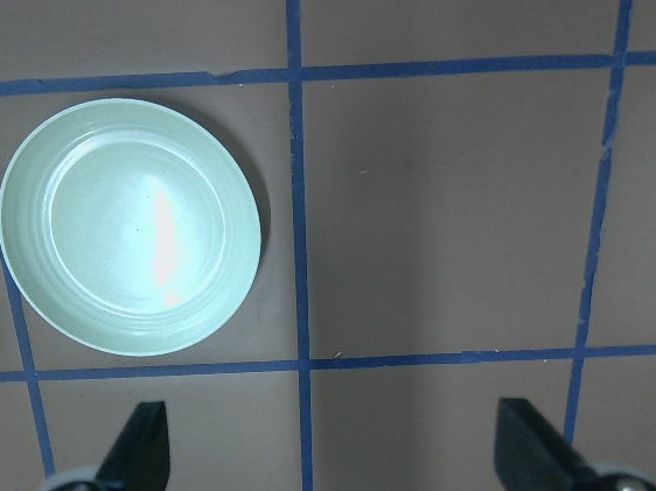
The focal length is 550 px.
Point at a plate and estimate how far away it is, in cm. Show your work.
Position in the image: (127, 218)
Edge pixels: (33, 132), (223, 322)
Span in pixels = sqrt((223 - 33)**2 + (322 - 132)**2) = 269 px
Physical span ~ 19.8 cm
Depth = focal length * physical span / span in pixels = 550 * 19.8 / 269 = 40.5 cm
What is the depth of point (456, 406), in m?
0.489
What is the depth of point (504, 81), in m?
0.405
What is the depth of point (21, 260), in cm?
42.5
